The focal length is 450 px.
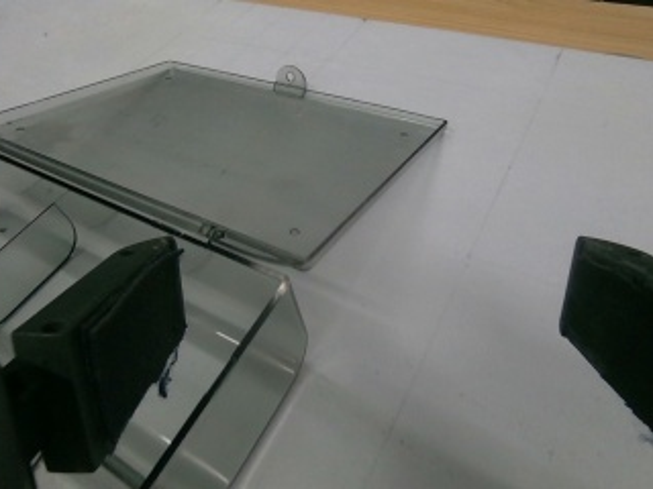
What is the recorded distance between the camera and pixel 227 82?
265mm

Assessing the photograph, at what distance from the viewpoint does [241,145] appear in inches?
8.91

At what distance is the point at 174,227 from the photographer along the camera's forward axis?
14.0 centimetres

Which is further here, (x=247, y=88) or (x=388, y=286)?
(x=247, y=88)

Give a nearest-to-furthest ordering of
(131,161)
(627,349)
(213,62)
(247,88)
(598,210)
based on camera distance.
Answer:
1. (627,349)
2. (598,210)
3. (131,161)
4. (247,88)
5. (213,62)

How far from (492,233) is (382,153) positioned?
6.5cm

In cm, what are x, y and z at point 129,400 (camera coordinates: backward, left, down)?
(-7.1, 3.1, 2.5)

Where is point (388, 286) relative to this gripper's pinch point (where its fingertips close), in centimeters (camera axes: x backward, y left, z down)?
(-5.2, -1.2, 0.9)

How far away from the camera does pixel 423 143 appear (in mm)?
208

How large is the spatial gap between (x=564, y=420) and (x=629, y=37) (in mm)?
255

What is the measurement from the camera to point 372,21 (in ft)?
0.93

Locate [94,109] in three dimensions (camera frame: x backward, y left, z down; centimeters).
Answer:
(-26.8, 13.9, -8.2)

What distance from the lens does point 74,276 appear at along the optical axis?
7.36 inches

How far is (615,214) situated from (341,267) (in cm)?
10.8

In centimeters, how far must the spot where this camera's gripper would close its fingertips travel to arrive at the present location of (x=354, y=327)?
5.0

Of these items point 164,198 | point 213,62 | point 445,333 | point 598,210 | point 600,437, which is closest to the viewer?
point 600,437

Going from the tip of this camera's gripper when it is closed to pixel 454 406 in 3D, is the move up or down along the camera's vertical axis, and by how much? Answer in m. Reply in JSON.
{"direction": "down", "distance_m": 0.043}

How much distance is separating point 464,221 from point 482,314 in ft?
0.14

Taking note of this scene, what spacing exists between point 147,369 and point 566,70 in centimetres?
24.3

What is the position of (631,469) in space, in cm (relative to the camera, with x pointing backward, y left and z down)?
(-11.8, -8.3, 6.2)

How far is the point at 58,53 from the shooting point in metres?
0.32

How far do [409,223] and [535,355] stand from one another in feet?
0.23

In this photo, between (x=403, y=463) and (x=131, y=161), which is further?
(x=131, y=161)

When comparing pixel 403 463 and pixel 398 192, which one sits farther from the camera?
pixel 398 192

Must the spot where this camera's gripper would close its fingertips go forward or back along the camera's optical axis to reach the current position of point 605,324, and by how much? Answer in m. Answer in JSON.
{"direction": "back", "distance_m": 0.034}

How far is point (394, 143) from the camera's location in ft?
0.69

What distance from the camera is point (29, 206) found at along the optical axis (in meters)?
0.21
